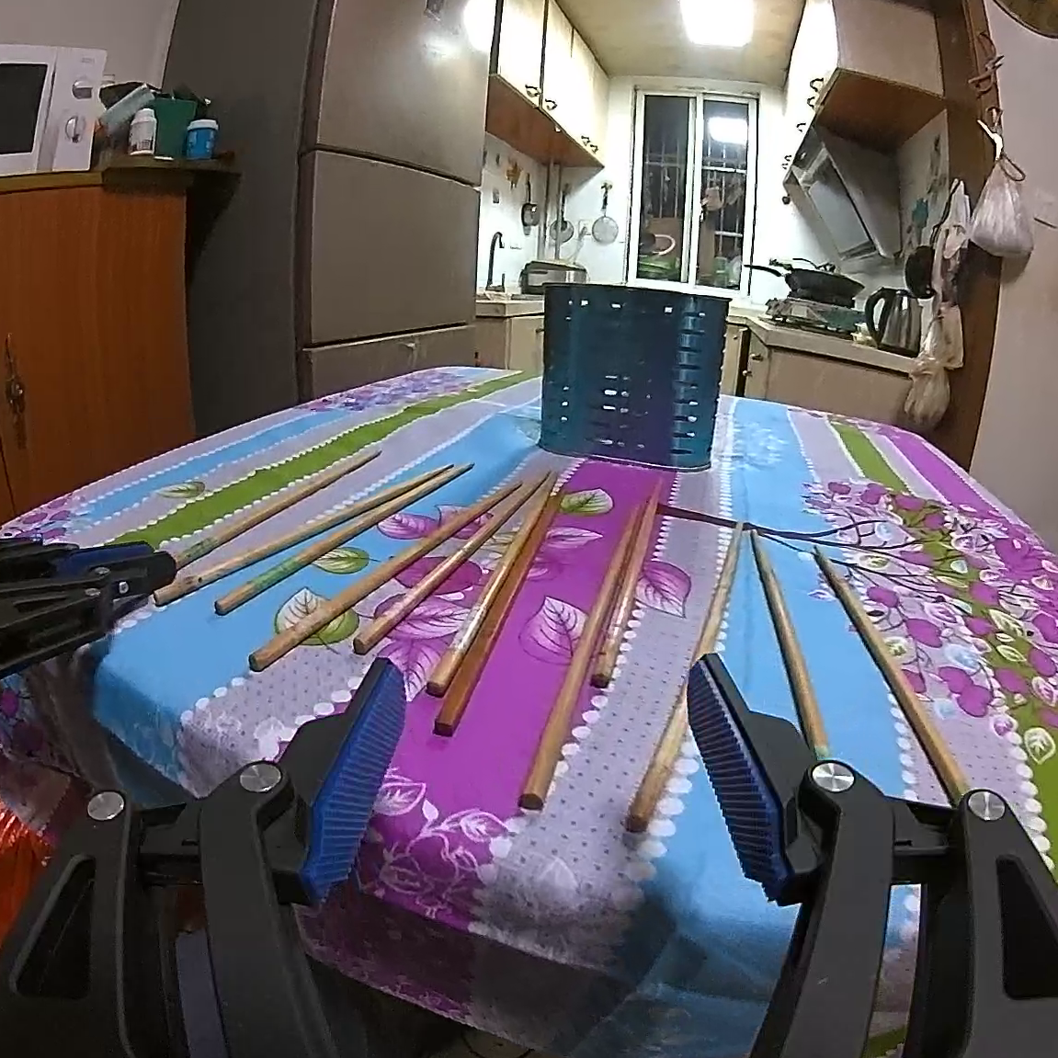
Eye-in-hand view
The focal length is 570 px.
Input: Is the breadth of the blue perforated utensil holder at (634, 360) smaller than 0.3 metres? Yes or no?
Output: Yes.
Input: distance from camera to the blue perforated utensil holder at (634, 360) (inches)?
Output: I'd say 17 inches.
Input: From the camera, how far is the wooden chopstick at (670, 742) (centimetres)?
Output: I'd say 17 centimetres.
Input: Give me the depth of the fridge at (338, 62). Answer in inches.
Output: Somewhere near 27 inches.
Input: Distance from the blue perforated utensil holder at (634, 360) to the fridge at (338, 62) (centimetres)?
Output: About 82 centimetres.
